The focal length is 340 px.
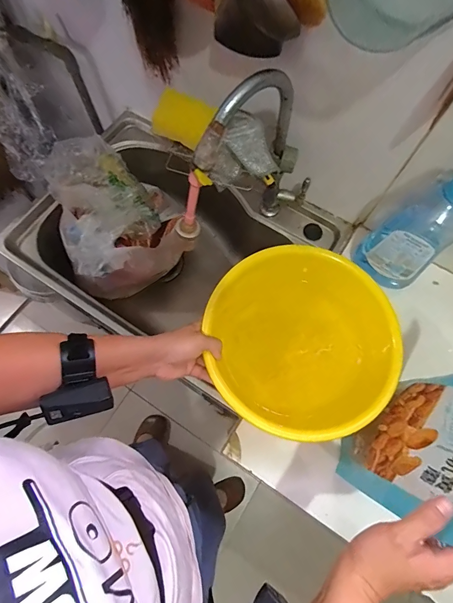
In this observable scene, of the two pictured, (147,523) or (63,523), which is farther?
(147,523)

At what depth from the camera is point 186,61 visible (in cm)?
56.1

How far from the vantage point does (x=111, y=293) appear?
76.6cm

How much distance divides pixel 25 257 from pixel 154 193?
289mm

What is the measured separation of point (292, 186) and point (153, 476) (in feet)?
1.831

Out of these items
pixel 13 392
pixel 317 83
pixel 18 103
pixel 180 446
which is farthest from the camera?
pixel 180 446

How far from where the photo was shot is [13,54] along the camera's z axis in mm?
723

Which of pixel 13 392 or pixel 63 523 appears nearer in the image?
pixel 63 523

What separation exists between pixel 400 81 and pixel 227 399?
0.456 metres

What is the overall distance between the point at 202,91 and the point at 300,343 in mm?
472

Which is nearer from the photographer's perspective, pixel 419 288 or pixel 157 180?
pixel 419 288

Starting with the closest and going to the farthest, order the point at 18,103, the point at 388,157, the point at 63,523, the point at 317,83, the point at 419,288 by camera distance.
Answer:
the point at 63,523
the point at 317,83
the point at 388,157
the point at 419,288
the point at 18,103

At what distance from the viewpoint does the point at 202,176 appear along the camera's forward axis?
42.5 centimetres

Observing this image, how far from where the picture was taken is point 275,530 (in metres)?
1.146

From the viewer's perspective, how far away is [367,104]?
0.462 m

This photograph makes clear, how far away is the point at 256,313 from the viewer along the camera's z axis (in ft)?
1.828

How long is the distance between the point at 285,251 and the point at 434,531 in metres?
0.365

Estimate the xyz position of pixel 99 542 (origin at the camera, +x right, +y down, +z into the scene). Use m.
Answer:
(-0.096, 0.182, 0.256)

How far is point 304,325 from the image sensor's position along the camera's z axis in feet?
1.849

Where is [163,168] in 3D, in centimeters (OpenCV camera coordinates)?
(-16.2, -34.1, 86.7)

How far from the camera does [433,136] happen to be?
44.7cm

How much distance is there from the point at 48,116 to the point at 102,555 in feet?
2.905

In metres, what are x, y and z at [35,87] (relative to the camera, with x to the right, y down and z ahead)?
(-0.398, -0.445, 0.705)
